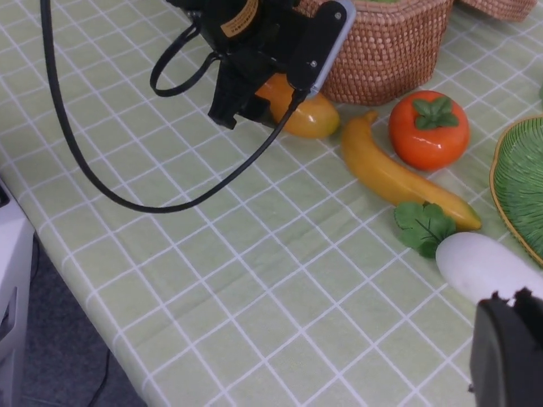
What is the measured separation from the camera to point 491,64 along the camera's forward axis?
656 mm

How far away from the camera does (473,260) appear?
42.6cm

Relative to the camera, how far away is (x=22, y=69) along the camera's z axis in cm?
66.6

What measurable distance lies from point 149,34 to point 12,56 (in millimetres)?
172

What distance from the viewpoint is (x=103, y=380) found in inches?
49.25

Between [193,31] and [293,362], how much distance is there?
11.31 inches

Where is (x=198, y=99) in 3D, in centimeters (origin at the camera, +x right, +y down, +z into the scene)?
(-8.7, -12.5, 62.6)

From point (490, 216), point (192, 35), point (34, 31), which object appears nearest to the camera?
point (192, 35)

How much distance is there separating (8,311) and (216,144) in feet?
0.894

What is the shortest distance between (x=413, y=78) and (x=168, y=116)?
0.288 metres

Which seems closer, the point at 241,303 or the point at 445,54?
the point at 241,303

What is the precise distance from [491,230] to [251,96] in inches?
10.69

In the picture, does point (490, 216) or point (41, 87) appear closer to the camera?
point (490, 216)

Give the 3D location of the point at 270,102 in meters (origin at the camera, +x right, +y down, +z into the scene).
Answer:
(-0.001, -0.104, 0.530)

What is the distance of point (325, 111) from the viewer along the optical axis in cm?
55.3

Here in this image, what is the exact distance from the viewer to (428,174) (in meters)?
0.545

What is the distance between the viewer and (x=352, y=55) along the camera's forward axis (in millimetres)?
541

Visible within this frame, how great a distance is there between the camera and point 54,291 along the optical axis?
1390mm

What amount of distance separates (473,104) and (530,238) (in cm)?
20.1

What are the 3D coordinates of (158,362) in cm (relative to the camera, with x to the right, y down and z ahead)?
(-9.3, 13.1, 43.1)

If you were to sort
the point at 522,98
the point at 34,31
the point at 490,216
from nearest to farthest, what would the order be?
1. the point at 490,216
2. the point at 522,98
3. the point at 34,31

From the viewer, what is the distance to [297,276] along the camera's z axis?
0.474 metres

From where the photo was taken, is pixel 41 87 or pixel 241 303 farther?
pixel 41 87
